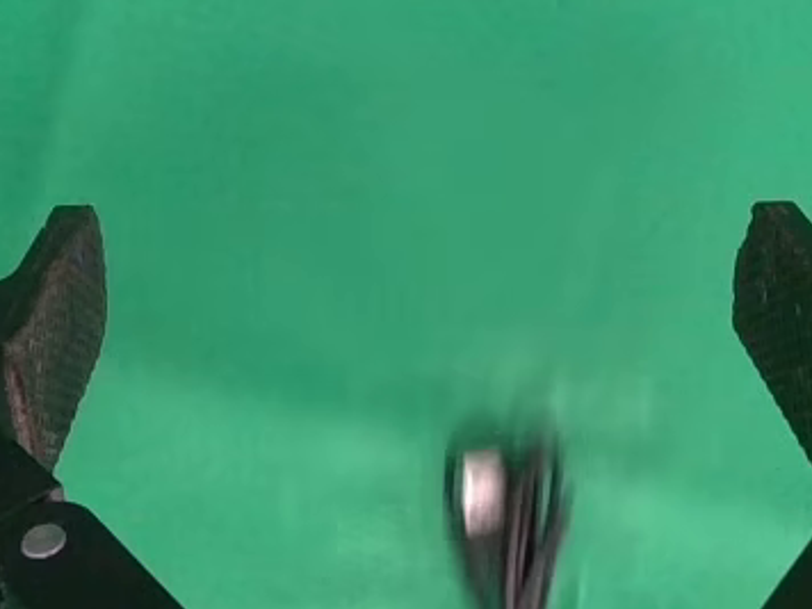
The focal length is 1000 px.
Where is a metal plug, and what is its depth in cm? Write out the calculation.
Pixel: (509, 505)
Edges: (456, 540), (563, 533)
Apparent size = √((563 - 456)² + (540 - 533)²) = 107 px
True size ≈ 3.4 cm
Distance = focal length · true size / apparent size = 1000 · 3.4 / 107 = 31.8 cm
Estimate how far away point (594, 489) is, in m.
0.31
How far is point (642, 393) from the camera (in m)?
0.31
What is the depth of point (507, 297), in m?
0.30
